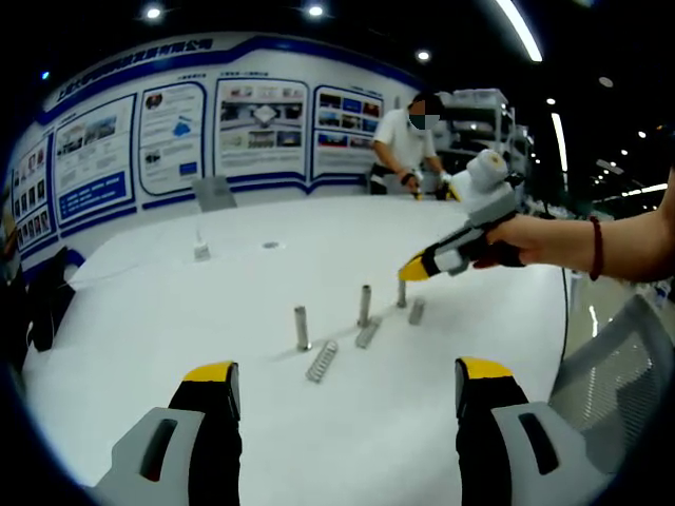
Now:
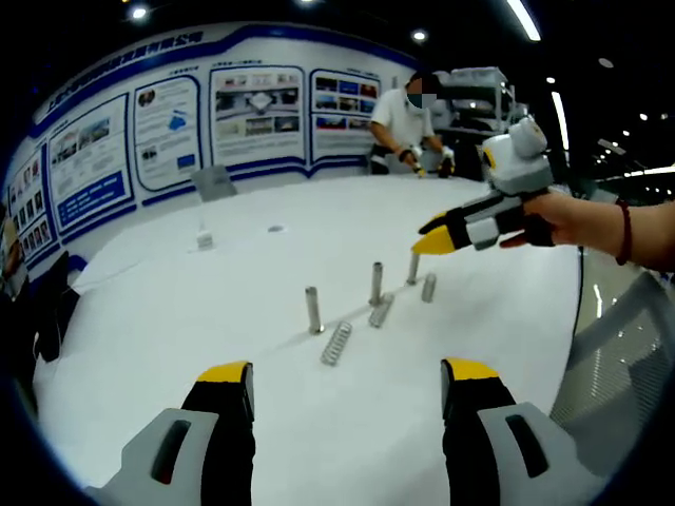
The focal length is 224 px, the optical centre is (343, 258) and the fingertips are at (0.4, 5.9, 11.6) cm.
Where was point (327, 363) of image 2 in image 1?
[313, 380]
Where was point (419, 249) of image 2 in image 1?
[402, 275]
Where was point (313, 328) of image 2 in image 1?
[301, 345]
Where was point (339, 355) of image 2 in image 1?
[325, 373]
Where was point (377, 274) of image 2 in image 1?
[365, 296]
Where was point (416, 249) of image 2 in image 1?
[400, 275]
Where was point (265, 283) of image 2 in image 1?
[256, 298]
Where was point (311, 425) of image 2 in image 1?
[295, 436]
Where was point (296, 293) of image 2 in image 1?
[285, 310]
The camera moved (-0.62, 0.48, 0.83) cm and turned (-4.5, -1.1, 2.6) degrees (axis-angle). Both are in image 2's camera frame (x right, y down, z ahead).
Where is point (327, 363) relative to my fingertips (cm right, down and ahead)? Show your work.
In image 1: (313, 380)
Lens distortion: too large to triangulate
Depth ≈ 20.2 cm
Right of the camera ≈ -1.5 cm
Down from the camera ≈ 10.3 cm
Offset = (right, down, depth) - fingertips = (-1.5, 10.3, 20.2) - (0.4, 5.9, 11.6) = (-1.9, 4.4, 8.6) cm
Between the fingers? no
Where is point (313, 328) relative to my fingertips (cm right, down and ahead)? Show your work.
In image 1: (301, 345)
Lens distortion: small
Without the rotation = (301, 345) rotated by (4.5, 1.1, -2.6) degrees = (310, 327)
Disparity in x = 310 - 313 = -3 px, too small to triangulate
Depth ≈ 23.6 cm
Right of the camera ≈ -3.2 cm
Down from the camera ≈ 7.7 cm
Offset = (right, down, depth) - fingertips = (-3.2, 7.7, 23.6) - (0.4, 5.9, 11.6) = (-3.6, 1.8, 12.0) cm
Between the fingers? no
